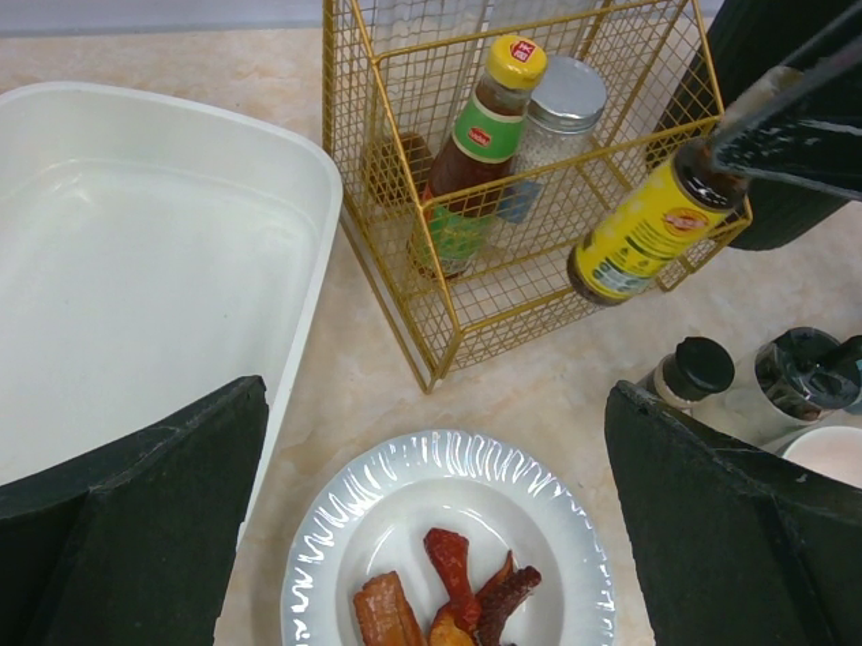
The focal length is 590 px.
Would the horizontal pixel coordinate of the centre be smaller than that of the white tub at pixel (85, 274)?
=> No.
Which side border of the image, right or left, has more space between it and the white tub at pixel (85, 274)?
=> Right.
